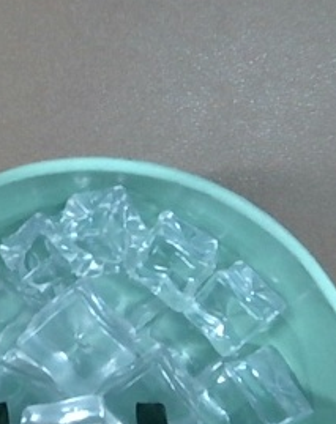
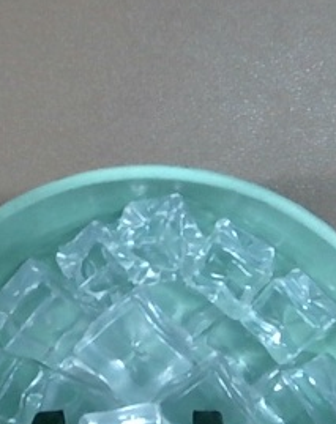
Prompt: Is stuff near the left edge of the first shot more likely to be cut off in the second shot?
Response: no

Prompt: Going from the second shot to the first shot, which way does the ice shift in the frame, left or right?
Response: left

